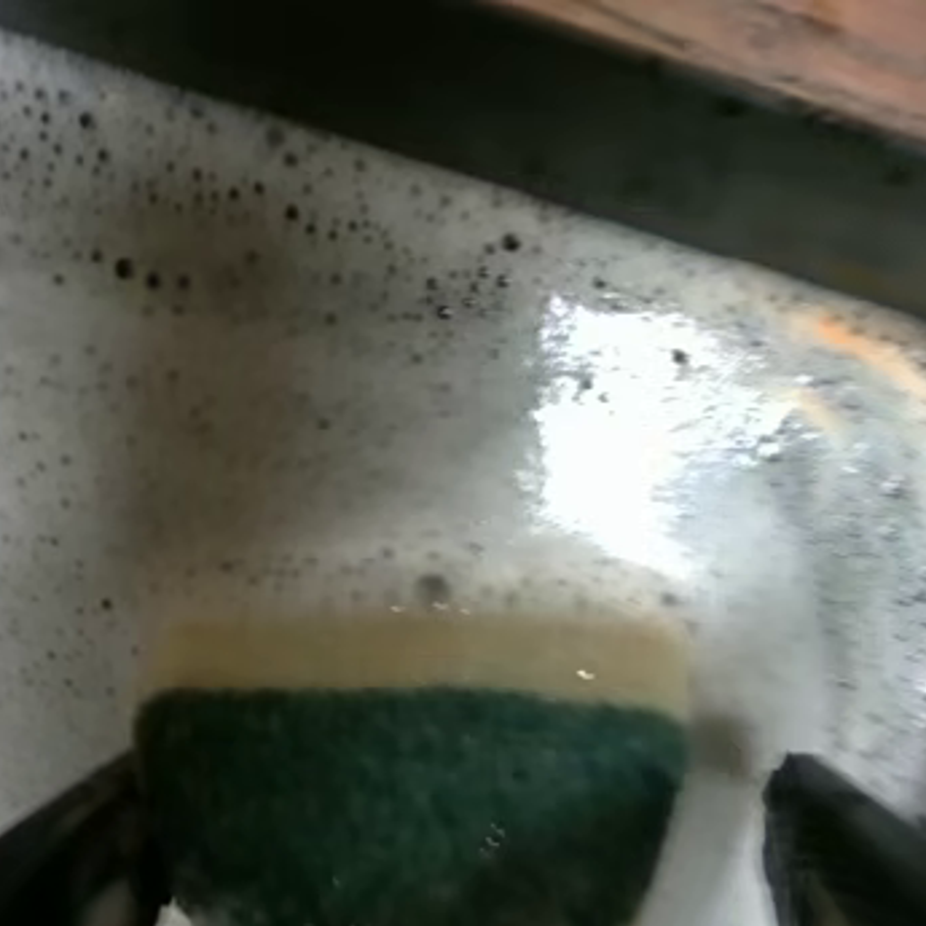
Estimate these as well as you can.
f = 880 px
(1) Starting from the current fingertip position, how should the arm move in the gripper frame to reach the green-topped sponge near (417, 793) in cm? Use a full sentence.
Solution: In the tool frame, the green-topped sponge near (417, 793) is offset from the fingertips by 0.4 cm to the left, 0.8 cm up and 0.7 cm back.
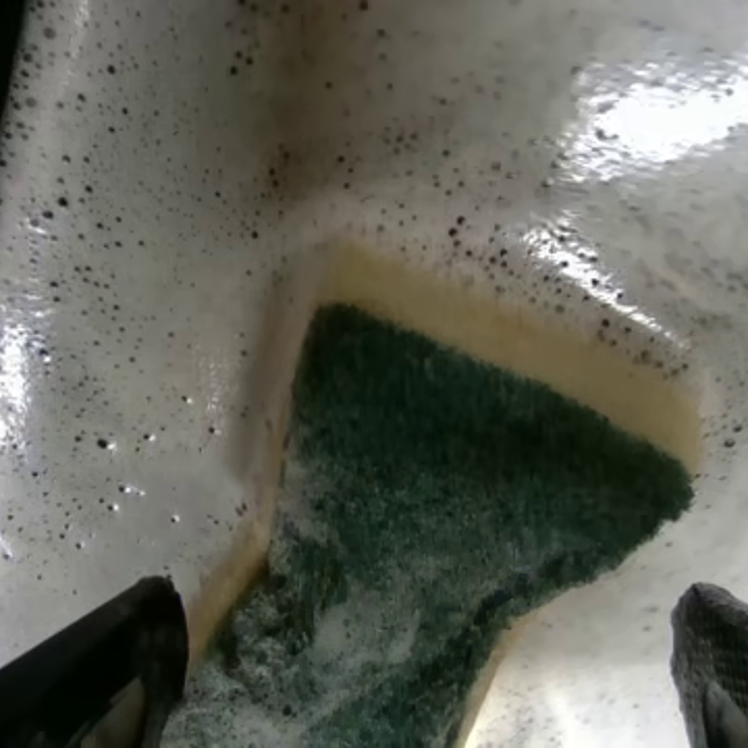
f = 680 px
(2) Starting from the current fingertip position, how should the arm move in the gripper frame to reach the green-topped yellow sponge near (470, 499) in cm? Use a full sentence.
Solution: In the tool frame, the green-topped yellow sponge near (470, 499) is offset from the fingertips by 0.7 cm to the right, 1.1 cm up and 1.2 cm forward.
